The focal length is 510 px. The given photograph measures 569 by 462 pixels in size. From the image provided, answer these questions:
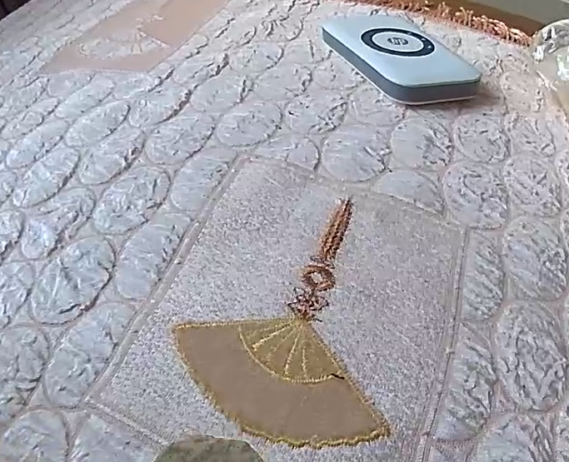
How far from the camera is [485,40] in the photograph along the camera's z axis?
1.103ft

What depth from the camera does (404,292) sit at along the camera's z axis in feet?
0.588

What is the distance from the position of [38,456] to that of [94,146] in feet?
0.538

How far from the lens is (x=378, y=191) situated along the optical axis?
21.7cm

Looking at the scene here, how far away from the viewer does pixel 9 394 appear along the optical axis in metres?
0.151

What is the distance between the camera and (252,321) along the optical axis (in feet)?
0.558

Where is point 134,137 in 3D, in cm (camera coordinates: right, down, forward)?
(-7.4, -5.0, 25.3)

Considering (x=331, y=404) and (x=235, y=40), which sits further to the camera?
(x=235, y=40)

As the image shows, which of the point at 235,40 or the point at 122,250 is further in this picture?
the point at 235,40

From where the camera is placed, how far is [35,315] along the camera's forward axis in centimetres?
17.5

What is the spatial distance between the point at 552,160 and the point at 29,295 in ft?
0.825

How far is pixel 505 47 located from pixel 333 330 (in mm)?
277

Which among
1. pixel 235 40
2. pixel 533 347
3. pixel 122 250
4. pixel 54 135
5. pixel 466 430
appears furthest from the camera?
pixel 235 40

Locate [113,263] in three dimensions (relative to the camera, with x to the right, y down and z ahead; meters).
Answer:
(-0.066, 0.011, 0.193)

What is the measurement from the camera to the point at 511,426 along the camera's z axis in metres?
0.141

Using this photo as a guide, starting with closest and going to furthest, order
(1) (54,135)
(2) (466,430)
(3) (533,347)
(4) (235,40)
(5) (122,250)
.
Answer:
(2) (466,430) < (3) (533,347) < (5) (122,250) < (1) (54,135) < (4) (235,40)

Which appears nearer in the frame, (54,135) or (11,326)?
(11,326)

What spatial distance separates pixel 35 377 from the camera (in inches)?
6.13

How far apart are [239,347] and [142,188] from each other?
9.6 cm

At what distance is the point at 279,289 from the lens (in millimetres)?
181

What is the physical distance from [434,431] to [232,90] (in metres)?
0.209

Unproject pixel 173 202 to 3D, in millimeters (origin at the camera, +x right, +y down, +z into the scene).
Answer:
(-46, -13, 215)

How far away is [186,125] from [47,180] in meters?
0.074
